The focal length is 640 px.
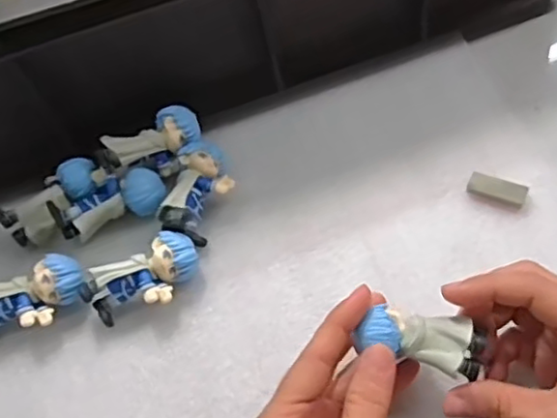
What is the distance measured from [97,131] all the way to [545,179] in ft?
0.90

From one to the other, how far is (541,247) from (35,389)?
0.957 feet

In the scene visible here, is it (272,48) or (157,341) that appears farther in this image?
(272,48)

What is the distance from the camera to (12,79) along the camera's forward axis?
0.36 m

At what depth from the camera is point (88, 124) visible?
0.40 metres

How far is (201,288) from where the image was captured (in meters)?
0.38

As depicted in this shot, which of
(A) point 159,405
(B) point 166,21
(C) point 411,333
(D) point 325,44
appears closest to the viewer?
(C) point 411,333

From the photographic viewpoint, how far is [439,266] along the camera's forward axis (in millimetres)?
358

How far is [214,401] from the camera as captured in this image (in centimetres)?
33.9

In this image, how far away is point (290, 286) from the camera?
36.8 centimetres

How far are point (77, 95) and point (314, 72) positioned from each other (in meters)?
0.15

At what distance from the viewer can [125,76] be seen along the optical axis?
394 millimetres

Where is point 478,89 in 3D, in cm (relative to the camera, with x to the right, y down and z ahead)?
(13.4, -8.0, 42.1)

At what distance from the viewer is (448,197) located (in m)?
0.38

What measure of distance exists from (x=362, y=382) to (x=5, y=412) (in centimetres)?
20.2

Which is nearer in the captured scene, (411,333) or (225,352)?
(411,333)

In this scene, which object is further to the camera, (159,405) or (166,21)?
(166,21)

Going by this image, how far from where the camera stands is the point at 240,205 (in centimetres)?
40.1

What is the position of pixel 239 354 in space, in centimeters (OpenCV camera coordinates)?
(-2.0, 7.9, 35.0)

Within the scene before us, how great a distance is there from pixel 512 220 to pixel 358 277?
9.7cm

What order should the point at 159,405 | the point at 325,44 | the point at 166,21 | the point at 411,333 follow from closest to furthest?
the point at 411,333 → the point at 159,405 → the point at 166,21 → the point at 325,44

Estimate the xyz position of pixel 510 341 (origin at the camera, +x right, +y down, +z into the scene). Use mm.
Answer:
(118, 67, 311)

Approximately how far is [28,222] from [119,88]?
0.309 feet
